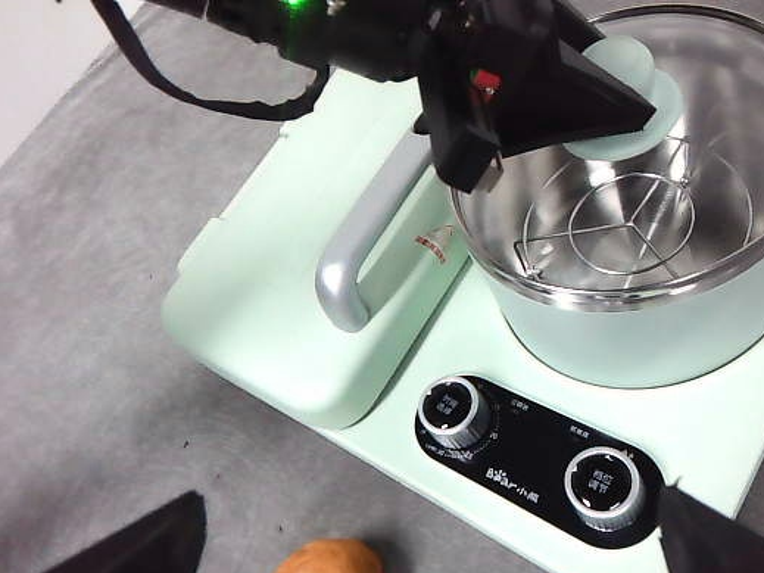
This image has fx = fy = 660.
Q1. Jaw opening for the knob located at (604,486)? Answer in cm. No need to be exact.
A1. ~3 cm

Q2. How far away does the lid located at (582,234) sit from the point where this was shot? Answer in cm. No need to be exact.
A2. ~31 cm

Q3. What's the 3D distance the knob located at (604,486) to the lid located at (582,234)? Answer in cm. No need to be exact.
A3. ~12 cm

